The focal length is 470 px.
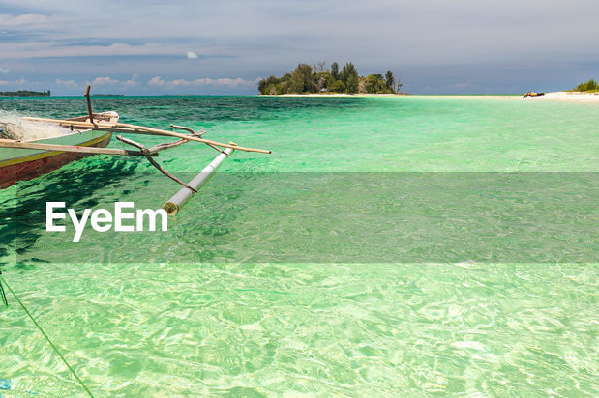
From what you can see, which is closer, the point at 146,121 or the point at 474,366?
the point at 474,366

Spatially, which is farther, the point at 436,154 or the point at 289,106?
the point at 289,106

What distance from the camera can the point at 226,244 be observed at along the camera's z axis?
725cm

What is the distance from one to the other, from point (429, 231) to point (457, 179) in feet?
17.0

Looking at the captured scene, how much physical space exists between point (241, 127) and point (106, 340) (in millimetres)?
27523

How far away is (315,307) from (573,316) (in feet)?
8.43

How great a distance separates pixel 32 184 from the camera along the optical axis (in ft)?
36.6

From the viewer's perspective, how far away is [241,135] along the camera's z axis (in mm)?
25235

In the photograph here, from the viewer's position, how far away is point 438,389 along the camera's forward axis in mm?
3994

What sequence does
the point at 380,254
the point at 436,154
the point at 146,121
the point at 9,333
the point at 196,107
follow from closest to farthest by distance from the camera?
1. the point at 9,333
2. the point at 380,254
3. the point at 436,154
4. the point at 146,121
5. the point at 196,107

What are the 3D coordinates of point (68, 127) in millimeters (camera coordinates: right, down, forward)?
(-6317, -1940, 11811)

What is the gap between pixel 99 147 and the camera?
1039cm

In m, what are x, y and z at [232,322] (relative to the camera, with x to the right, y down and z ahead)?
(-0.73, 1.29, 4.79)

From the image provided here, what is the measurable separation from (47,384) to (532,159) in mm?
16273

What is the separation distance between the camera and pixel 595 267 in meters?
6.94

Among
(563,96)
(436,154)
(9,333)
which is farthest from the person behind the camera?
(563,96)

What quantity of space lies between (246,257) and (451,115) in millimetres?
40704

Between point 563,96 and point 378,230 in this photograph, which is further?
point 563,96

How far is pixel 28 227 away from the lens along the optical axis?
767cm

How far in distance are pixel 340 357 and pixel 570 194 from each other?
895 centimetres

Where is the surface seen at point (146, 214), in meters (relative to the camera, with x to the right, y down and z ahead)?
(-3.10, 0.32, 8.94)

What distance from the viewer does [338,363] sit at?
4239 millimetres

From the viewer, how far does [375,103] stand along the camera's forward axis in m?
75.0
